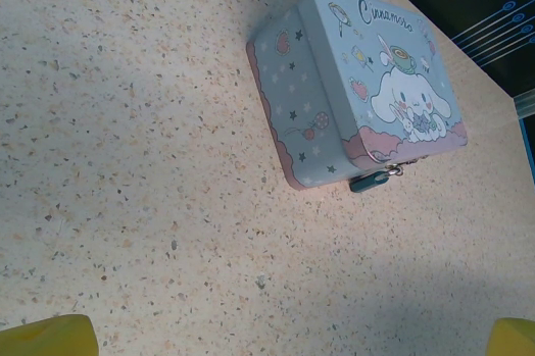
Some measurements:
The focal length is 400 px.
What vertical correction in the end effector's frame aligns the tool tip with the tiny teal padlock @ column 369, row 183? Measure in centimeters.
7.4 down
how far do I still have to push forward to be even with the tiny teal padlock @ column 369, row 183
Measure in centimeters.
23.7
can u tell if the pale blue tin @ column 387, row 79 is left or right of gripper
right
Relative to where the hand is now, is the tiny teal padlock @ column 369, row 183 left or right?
right
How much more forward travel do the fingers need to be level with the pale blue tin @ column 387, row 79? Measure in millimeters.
227
